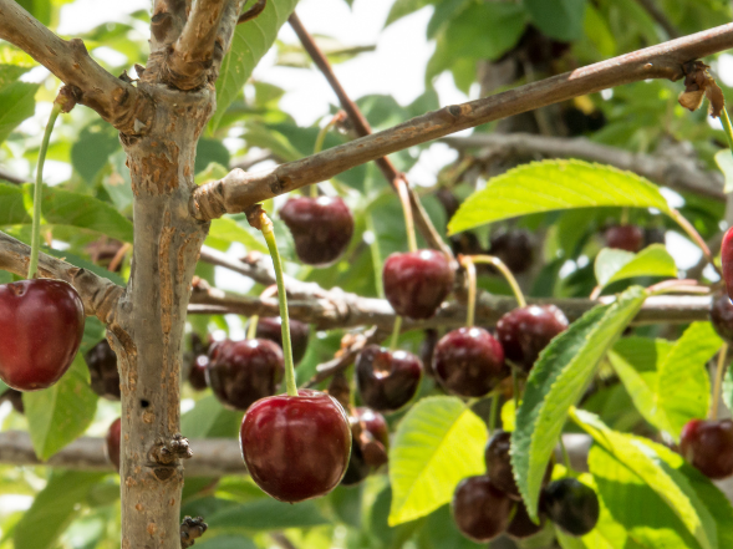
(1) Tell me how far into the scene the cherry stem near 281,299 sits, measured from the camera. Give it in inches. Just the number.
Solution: 14.9
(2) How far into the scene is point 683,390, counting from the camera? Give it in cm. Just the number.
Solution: 56.4
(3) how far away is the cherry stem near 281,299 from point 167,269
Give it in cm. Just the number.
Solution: 3.1
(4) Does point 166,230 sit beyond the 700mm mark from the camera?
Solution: no
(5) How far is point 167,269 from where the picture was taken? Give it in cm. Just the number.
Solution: 35.8
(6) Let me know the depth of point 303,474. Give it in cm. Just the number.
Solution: 40.0
